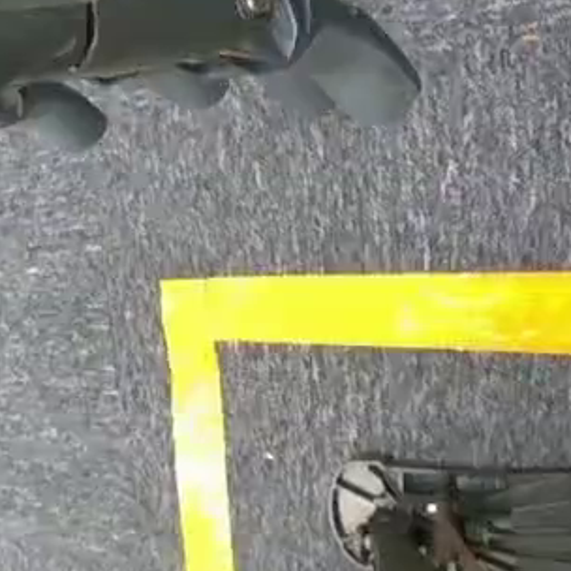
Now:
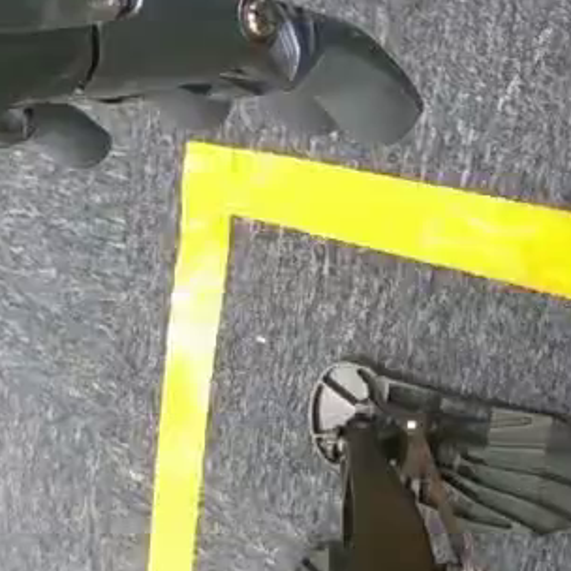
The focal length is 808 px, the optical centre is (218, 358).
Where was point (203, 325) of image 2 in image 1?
[209, 454]
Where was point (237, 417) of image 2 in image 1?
[261, 539]
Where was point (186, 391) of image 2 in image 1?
[205, 523]
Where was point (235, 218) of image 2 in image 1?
[220, 343]
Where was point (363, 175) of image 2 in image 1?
[331, 278]
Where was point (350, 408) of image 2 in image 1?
[369, 505]
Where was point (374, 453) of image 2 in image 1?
[402, 544]
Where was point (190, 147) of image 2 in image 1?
[164, 286]
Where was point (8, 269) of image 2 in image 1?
[9, 438]
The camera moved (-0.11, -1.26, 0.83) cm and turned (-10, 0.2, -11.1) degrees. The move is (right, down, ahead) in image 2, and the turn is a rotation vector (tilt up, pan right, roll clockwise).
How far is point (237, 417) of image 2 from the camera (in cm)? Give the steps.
In image 1: (261, 539)
Lens distortion: small
Corrected for the turn = (261, 539) rotated by (10, -0.2, 11.1) degrees = (236, 400)
Disparity in y = 400 - 417 = -17 px
Pixels from centre = 400 - 358 = 42 px
Depth = (focal length * move down - pixels from centre * move ahead) / disparity = (808 * (-1.26) - 42 * 0.83) / (-17) = (-1018.08 - 34.86) / (-17) = -1052.94 / (-17) = 61.9 cm
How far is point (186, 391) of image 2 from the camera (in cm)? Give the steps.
In image 1: (205, 523)
Lens distortion: small
Corrected for the turn = (205, 523) rotated by (10, -0.2, 11.1) degrees = (185, 375)
Disparity in y = 375 - 391 = -16 px
Pixels from centre = 375 - 358 = 17 px
Depth = (focal length * move down - pixels from centre * move ahead) / disparity = (808 * (-1.26) - 17 * 0.83) / (-16) = (-1018.08 - 14.11) / (-16) = -1032.19 / (-16) = 64.5 cm
